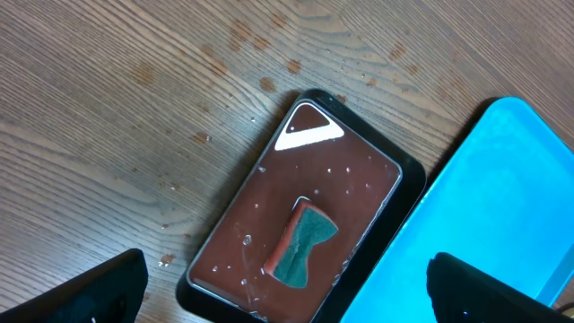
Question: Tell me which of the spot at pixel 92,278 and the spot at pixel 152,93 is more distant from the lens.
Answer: the spot at pixel 152,93

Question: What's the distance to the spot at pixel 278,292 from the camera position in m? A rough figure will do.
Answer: 0.36m

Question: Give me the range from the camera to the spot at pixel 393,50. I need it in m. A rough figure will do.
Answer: 0.36m

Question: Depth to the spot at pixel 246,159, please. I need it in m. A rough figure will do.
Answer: 0.33m

